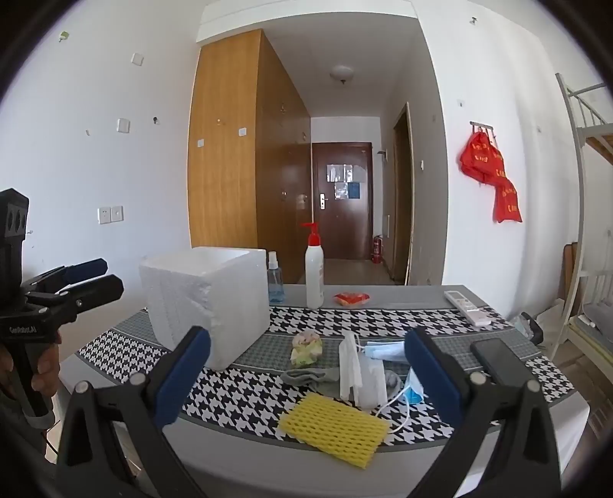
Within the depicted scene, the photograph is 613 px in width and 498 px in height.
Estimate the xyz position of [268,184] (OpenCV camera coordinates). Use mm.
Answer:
(-302, -600, 1770)

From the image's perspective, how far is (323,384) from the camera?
0.288 metres

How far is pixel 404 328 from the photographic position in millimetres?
431

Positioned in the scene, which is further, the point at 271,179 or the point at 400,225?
the point at 400,225

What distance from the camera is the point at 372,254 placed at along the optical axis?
3845 millimetres

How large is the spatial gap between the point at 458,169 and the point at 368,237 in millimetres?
2758

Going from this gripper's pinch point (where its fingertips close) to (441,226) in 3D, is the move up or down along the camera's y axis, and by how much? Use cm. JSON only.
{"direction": "up", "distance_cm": 26.7}

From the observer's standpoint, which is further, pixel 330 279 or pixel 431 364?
pixel 330 279

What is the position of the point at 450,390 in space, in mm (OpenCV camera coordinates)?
(49, 45, 60)

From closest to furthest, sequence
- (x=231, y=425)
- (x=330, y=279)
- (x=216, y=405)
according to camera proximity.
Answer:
(x=231, y=425), (x=216, y=405), (x=330, y=279)

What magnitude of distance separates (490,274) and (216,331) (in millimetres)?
1700

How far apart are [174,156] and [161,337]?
1534mm

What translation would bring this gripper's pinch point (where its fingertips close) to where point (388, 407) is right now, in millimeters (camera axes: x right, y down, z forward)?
(103, 150, 114)

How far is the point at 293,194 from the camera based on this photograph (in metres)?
2.583

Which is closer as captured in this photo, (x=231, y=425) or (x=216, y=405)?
(x=231, y=425)

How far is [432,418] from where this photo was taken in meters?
0.209

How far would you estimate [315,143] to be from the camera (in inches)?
144.70

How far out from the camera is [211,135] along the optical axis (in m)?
1.467

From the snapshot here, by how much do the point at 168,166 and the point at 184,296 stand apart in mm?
1500

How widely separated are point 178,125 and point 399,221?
2564mm

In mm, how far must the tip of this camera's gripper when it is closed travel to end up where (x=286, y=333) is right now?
329

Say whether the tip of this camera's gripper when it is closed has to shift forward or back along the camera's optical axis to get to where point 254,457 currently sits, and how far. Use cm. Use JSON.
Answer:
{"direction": "forward", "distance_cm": 4.8}

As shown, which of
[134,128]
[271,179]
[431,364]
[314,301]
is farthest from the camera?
[271,179]

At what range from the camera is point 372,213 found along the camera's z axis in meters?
3.809

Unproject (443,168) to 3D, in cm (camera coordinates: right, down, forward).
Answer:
(88.0, -59.8, 124.5)

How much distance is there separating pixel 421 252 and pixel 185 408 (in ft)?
6.399

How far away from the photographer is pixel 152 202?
124.3 centimetres
